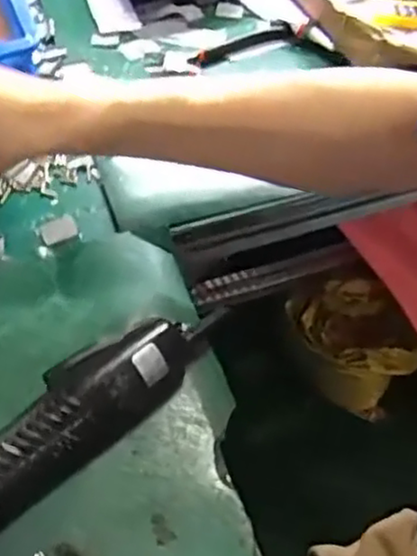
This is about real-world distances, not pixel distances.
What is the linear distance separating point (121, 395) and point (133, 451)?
1.52 inches

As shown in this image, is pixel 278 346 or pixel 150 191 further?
pixel 278 346

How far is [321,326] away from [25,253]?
797 mm

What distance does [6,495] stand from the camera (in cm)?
36.9

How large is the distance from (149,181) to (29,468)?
9.01 inches

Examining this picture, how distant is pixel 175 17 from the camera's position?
2.086 ft

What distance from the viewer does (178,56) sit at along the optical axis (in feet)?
1.95

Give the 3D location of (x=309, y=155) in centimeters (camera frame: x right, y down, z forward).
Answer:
(6.1, -7.5, 42.4)

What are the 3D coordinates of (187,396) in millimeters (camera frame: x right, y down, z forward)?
(-13, 73, 431)

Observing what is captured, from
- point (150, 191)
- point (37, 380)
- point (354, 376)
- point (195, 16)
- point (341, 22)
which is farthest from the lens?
point (354, 376)

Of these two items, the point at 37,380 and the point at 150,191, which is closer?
the point at 37,380

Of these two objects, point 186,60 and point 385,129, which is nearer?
point 385,129

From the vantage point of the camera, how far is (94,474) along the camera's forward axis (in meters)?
0.40

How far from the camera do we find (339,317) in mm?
1197

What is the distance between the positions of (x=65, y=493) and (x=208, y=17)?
1.472ft

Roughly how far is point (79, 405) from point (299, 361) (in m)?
0.87

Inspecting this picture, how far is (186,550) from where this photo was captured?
37.5cm

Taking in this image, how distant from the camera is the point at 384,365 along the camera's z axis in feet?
3.77

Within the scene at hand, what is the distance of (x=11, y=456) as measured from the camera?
36.5cm

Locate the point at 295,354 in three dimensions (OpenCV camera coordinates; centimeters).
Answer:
(15.3, 13.4, 121.7)

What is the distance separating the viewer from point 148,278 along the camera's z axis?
0.47 m

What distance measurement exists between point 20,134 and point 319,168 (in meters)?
0.18

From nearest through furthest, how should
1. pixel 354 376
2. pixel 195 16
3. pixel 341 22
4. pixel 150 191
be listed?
pixel 150 191 < pixel 341 22 < pixel 195 16 < pixel 354 376
